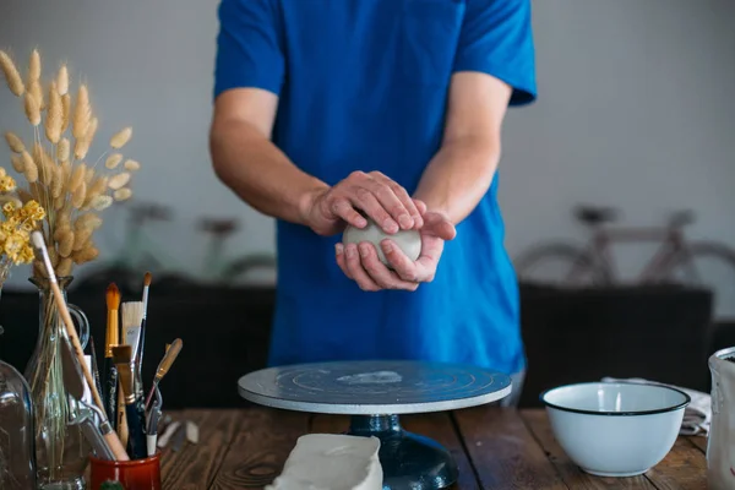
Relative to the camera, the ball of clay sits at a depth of 160 cm.
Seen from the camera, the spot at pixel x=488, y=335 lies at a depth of 194 cm.
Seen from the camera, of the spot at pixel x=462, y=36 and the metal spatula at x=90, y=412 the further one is the spot at pixel x=462, y=36.
